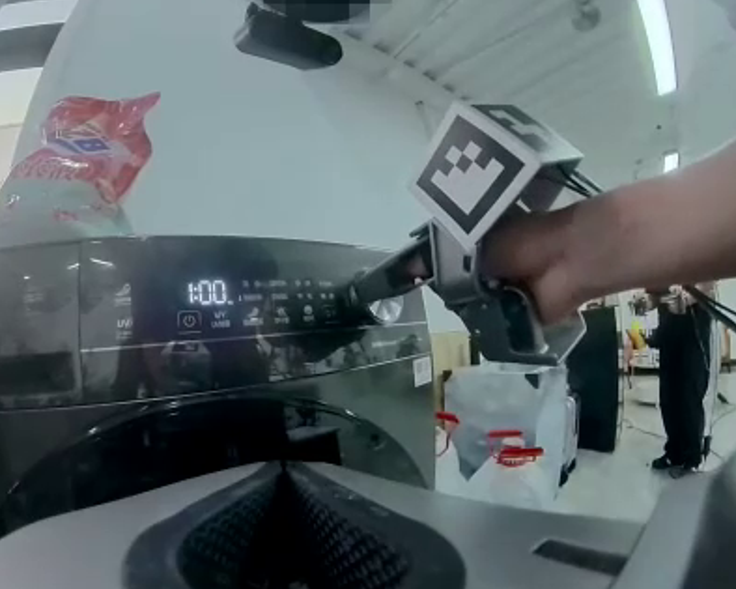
[request] If I drew a straight line from the red-and-white bag at (84, 150) to the lit display at (208, 292), how long would it be, in metres?
[reply] 0.226
[request] Is it point (316, 229) or the red-and-white bag at (84, 150) that's farther from the camera?
[reply] point (316, 229)
[request] What depth does the camera see the lit display at (208, 292) at, in metres?
[reply] 0.207
[request] What's the z-distance of point (195, 275) from the camera, in metres?
[reply] 0.203
[request] Calculate the distance from point (486, 466) to point (178, 103). Answer in metres.
[reply] 1.748
[request] Please report the distance between the lens and point (178, 103). Answer in metres.
[reply] 0.917
[request] Point (518, 156) and point (266, 107): distance, in metres?
[reply] 1.454
[request] How far back from the lens is point (518, 156), in metres?
[reply] 0.147
